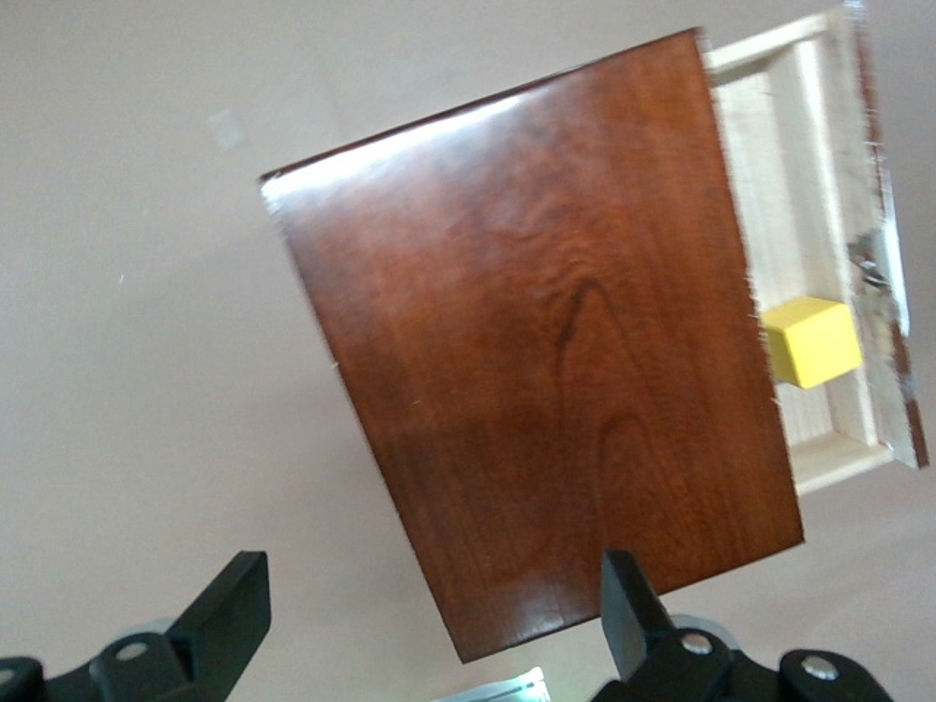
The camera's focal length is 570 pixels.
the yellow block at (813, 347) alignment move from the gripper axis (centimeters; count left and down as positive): [-25.7, -4.8]
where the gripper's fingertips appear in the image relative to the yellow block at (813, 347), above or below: below
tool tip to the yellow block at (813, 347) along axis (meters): 0.249
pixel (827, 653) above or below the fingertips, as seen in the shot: below
